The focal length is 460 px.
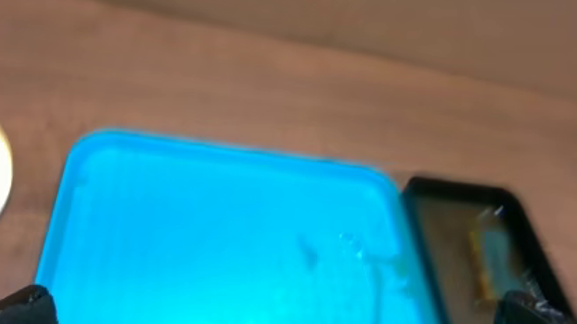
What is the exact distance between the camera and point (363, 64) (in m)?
0.791

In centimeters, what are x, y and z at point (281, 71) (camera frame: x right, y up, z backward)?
(-1.1, 14.0, -70.3)

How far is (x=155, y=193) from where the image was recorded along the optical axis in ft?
1.641

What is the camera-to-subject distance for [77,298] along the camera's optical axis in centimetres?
40.8

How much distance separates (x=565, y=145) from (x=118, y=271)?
807 millimetres

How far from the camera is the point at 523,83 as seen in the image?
93.5 cm

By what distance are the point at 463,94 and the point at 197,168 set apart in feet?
1.778

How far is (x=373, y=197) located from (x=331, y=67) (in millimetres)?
255

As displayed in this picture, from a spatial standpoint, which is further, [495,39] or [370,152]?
[495,39]

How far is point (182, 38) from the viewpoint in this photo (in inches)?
26.52

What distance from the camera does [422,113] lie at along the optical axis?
2.504 feet

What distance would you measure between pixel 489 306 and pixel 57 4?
0.702 m

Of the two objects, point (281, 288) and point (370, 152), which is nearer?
point (281, 288)

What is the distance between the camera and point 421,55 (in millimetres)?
840

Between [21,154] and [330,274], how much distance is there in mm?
360

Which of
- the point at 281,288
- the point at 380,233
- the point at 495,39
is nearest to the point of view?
the point at 281,288

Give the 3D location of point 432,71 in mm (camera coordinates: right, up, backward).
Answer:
(268, 169, -851)

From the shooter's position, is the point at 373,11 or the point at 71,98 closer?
the point at 71,98

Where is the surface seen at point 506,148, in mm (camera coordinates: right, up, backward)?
(371, 23, -781)

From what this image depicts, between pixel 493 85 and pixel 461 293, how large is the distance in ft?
1.629

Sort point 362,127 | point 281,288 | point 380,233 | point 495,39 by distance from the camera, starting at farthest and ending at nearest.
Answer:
point 495,39 > point 362,127 > point 380,233 > point 281,288

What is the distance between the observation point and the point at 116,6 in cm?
66.7

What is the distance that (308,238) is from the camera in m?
0.534
